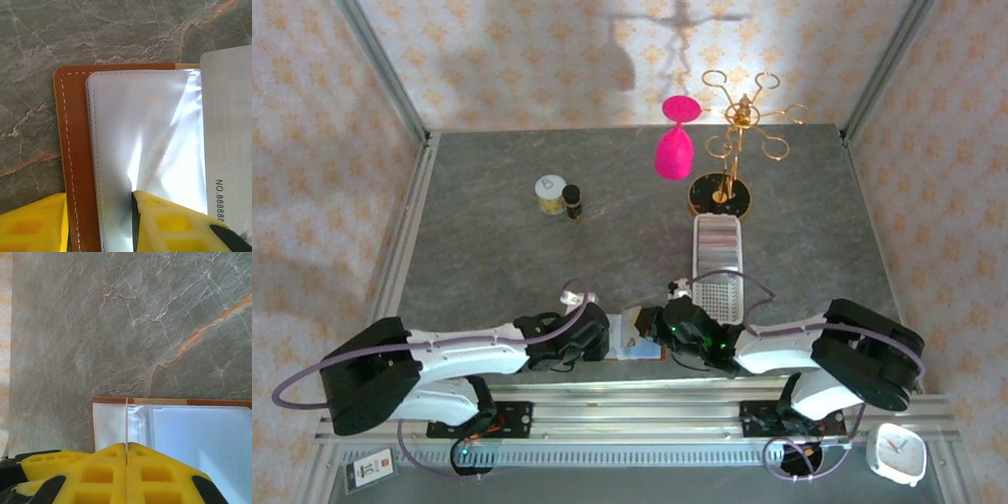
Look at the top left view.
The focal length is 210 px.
Compute the x-y correction (tool frame, no approach) needed to point the gripper at the card holder at pixel (x=73, y=158).
[A] left by 13 mm, up by 21 mm
[B] left by 13 mm, down by 21 mm
A
Left or right of the claw is the pale matt plastic credit card at pixel (x=237, y=131)?
[A] left
[B] right
B
How far ahead of the fingertips, in the direction they point, is the card holder at pixel (x=73, y=158) in mm?
5 mm
